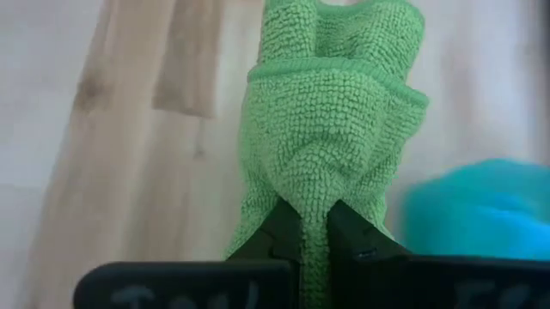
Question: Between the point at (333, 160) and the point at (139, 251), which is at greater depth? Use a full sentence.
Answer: Of the point at (333, 160) and the point at (139, 251), the camera is farther from the point at (139, 251).

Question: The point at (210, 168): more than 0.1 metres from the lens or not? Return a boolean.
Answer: True

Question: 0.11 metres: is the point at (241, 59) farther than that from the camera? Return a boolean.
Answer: True

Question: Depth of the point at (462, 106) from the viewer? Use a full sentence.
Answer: The picture puts the point at (462, 106) at a depth of 0.270 metres.

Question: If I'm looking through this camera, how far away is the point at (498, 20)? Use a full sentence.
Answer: From the viewpoint of this photo, the point at (498, 20) is 0.308 metres away.

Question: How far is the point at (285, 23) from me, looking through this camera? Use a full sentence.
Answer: The point at (285, 23) is at a depth of 0.105 metres.

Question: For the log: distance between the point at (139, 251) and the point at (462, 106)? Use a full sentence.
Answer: The vector from the point at (139, 251) to the point at (462, 106) has a length of 0.305 metres.

